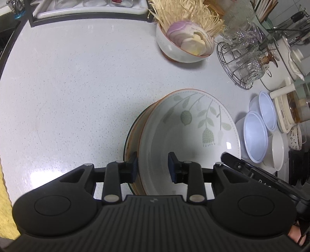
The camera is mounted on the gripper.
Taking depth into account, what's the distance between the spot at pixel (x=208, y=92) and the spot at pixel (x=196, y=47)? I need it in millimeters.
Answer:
Looks like 117 mm.
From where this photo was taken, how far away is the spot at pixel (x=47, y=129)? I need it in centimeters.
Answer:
Roughly 16.9 cm from the viewpoint.
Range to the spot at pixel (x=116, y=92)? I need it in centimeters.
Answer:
Estimated at 22.2 cm.
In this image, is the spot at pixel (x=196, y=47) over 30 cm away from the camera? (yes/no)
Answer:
no
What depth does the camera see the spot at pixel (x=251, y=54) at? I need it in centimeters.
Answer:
I'd estimate 27.4 cm.
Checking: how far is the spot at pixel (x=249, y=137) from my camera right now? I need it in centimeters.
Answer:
It's 32.1 cm away.
